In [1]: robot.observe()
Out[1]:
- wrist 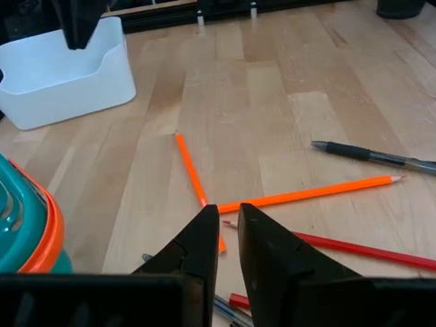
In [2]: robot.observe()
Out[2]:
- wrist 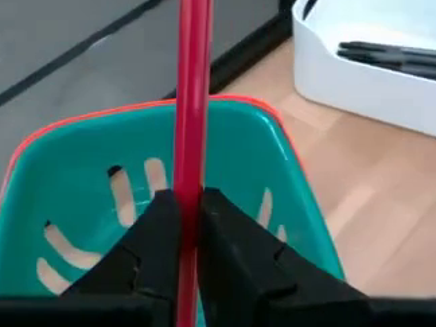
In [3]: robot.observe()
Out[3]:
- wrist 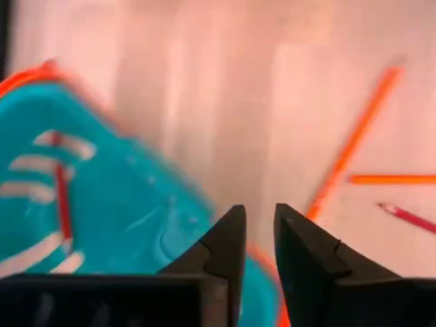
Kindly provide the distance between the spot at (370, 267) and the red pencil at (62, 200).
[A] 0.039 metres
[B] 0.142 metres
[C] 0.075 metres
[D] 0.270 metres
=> D
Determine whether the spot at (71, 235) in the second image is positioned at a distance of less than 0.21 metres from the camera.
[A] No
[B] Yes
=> A
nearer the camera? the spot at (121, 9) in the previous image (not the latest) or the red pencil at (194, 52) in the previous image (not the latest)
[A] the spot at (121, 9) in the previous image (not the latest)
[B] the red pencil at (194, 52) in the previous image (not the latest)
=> B
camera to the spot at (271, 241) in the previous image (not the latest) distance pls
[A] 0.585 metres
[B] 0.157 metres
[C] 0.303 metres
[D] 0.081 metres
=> D
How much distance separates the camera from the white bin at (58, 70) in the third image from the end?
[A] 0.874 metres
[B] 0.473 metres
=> B
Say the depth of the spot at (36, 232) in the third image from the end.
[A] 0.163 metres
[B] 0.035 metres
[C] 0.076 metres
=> A
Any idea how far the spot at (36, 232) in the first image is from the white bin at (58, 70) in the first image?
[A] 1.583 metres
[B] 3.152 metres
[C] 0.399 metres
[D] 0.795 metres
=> C
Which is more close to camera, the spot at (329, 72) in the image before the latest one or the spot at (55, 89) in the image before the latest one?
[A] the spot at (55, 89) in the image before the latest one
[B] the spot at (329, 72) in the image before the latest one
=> B
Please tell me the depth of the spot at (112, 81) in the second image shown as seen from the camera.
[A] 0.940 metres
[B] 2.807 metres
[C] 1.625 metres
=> C
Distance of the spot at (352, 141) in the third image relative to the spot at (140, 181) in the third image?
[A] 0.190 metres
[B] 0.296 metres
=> A
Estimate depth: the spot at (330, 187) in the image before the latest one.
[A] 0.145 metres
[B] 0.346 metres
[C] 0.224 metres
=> B
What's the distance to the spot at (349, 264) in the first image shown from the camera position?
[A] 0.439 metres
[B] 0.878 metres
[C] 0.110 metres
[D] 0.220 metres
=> D
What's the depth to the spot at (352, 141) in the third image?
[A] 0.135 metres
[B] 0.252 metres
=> B
